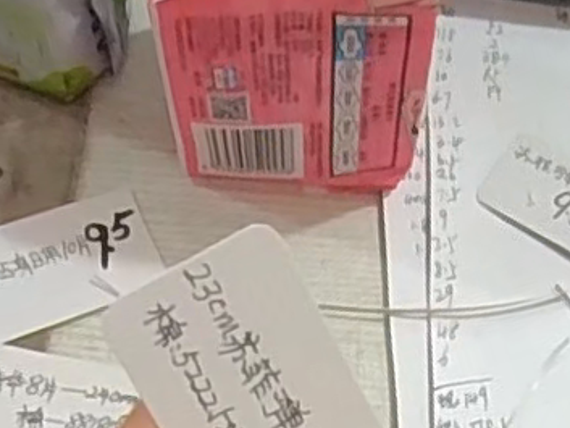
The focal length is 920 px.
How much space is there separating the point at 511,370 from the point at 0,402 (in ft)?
0.56

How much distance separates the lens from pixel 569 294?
33.7 cm

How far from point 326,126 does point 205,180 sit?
2.22 inches

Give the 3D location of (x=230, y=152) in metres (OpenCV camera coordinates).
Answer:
(-0.020, -0.022, 0.335)

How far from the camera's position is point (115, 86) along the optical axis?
377 millimetres

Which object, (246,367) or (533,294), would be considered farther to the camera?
(533,294)

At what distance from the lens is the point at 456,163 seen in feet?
1.20

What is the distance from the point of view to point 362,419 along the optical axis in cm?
20.6

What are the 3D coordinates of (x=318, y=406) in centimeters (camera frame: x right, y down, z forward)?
(0.7, 4.2, 20.4)

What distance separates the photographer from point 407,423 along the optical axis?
307 millimetres

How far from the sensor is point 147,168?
0.35 m

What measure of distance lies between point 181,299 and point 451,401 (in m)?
0.15

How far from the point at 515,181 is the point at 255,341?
194mm

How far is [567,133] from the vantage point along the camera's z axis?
14.98 inches

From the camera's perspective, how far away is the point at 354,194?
1.164 ft

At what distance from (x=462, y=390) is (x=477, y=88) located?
0.14 metres

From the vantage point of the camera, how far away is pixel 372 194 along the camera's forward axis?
0.35 meters

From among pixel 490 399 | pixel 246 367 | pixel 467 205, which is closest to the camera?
pixel 246 367

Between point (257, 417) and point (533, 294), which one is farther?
point (533, 294)

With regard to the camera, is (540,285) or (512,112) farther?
(512,112)

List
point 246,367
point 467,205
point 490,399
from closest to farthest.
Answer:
point 246,367 → point 490,399 → point 467,205

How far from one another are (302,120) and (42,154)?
0.10m

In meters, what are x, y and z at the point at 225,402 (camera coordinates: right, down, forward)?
(-0.013, 0.040, 0.198)
